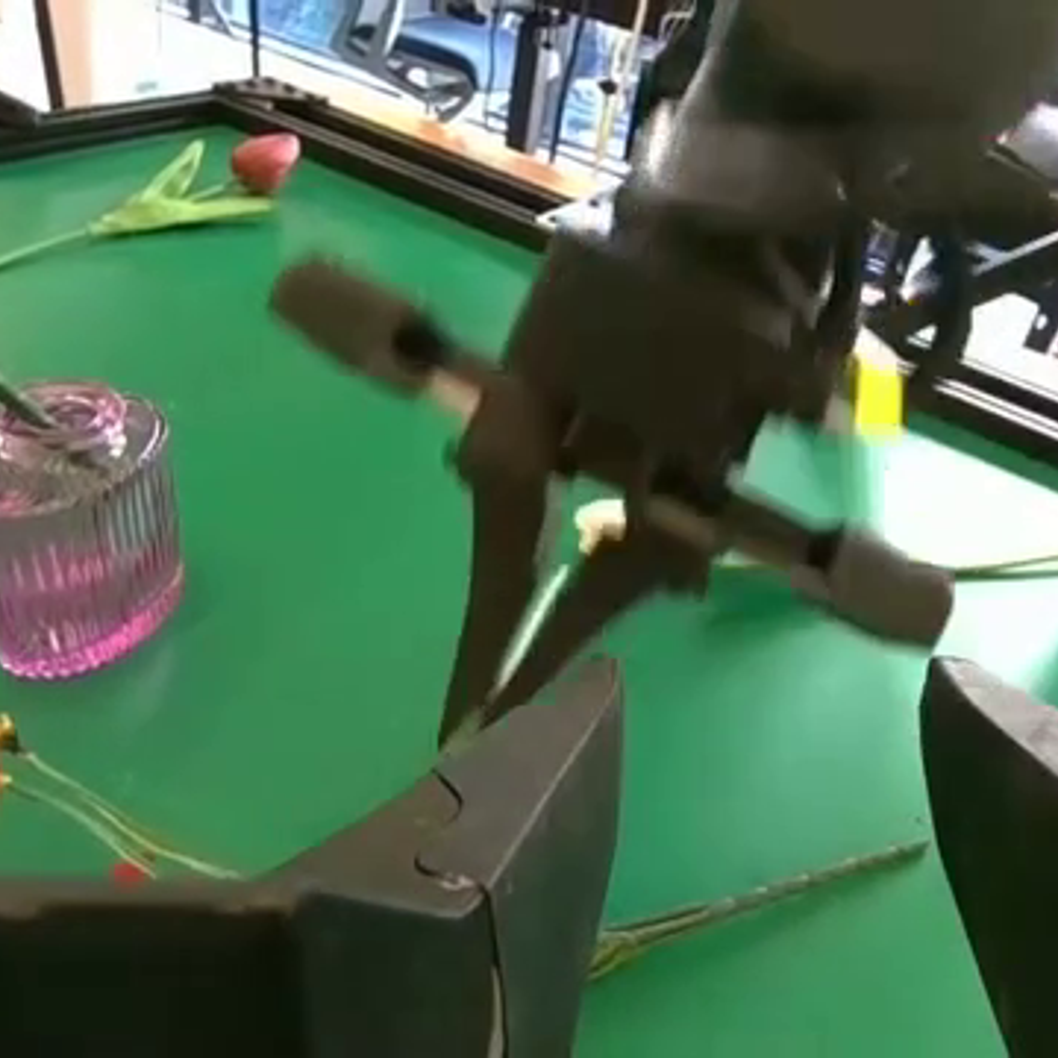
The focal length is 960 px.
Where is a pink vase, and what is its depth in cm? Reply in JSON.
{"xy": [66, 489], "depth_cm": 27.4}
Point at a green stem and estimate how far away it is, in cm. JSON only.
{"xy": [639, 936], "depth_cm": 27.4}
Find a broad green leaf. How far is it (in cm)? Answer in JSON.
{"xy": [151, 216], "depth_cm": 56.6}
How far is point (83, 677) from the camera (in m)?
0.302
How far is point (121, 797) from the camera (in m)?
0.273
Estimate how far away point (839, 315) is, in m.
0.236
